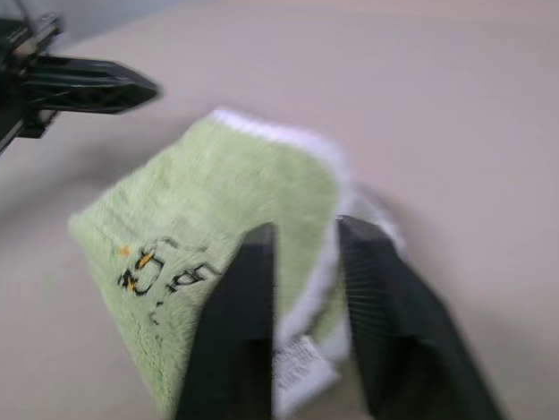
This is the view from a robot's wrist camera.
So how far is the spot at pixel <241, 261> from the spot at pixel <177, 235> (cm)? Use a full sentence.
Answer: The straight-line distance between the spot at pixel <241, 261> and the spot at pixel <177, 235> is 11.5 centimeters.
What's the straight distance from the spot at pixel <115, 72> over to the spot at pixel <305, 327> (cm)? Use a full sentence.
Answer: A string stretched from the spot at pixel <115, 72> to the spot at pixel <305, 327> would measure 18.5 centimeters.
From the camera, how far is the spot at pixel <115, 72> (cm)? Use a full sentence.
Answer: From the look of it, the spot at pixel <115, 72> is 20.8 centimeters from the camera.
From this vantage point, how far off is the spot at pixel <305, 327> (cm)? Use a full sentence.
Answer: The range from the camera to the spot at pixel <305, 327> is 12.0 centimeters.
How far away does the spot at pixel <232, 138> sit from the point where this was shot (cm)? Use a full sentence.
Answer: The camera is separated from the spot at pixel <232, 138> by 22.1 centimeters.
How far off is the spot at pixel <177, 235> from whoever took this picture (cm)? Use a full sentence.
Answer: The camera is separated from the spot at pixel <177, 235> by 18.1 centimeters.
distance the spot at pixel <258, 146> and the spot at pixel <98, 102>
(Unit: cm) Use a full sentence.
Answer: A string stretched from the spot at pixel <258, 146> to the spot at pixel <98, 102> would measure 9.9 centimeters.
